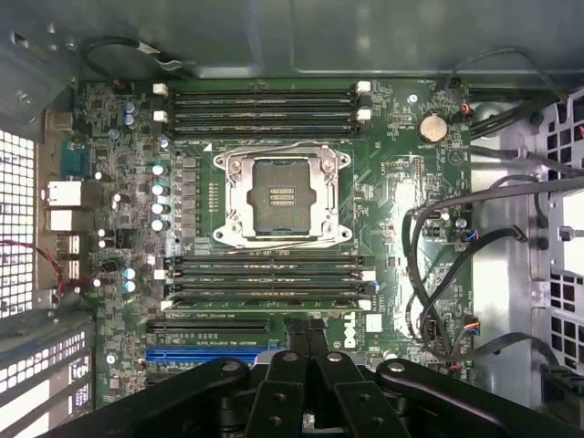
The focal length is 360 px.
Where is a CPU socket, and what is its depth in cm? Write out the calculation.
Position in the image: (280, 187)
Edge pixels: (226, 196), (338, 194)
Size in the image = sqrt((338 - 226)**2 + (196 - 194)**2) = 112 px
Actual size ~ 8.4 cm
Distance = focal length * actual size / size in the image = 360 * 8.4 / 112 = 27.0 cm
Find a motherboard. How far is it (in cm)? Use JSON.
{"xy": [244, 213], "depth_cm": 26.6}
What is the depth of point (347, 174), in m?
0.272
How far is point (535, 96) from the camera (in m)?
0.286
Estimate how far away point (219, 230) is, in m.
0.271
